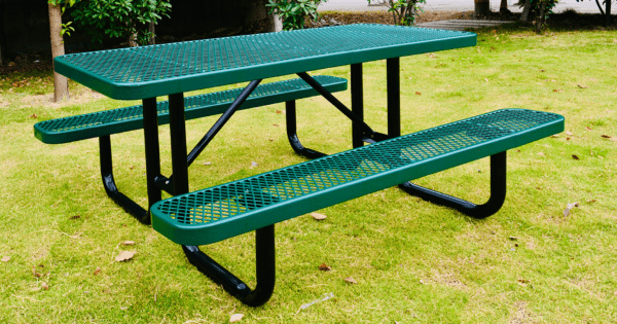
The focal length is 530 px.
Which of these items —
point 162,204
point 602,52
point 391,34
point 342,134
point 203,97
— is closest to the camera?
point 162,204

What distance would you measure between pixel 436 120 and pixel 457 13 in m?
8.95

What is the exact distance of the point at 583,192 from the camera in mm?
3375

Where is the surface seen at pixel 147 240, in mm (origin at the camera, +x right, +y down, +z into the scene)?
(-873, 424, 2895)

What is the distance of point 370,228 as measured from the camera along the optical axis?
118 inches

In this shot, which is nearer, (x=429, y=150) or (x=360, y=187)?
(x=360, y=187)

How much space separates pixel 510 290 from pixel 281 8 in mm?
5624

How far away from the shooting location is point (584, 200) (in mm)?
3271

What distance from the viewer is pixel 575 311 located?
7.27 feet

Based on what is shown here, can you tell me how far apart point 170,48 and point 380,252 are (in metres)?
1.57

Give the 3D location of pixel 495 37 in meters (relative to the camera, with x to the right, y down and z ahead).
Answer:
(3.19, -2.13, 9.12)

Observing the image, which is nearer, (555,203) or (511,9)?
(555,203)

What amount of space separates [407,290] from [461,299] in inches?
9.2

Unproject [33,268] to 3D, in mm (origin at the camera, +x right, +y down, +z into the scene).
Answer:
(-1345, 523, 2609)

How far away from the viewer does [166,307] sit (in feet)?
7.55

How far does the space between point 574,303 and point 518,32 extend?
814cm

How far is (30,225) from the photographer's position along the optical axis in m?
3.06

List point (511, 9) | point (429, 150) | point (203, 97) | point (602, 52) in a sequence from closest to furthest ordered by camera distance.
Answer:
1. point (429, 150)
2. point (203, 97)
3. point (602, 52)
4. point (511, 9)

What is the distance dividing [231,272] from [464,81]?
4.70m

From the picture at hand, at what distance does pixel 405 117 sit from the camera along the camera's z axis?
16.8ft

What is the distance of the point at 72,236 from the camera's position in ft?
9.65

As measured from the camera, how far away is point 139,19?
6.38 metres

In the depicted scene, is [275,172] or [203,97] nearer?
[275,172]
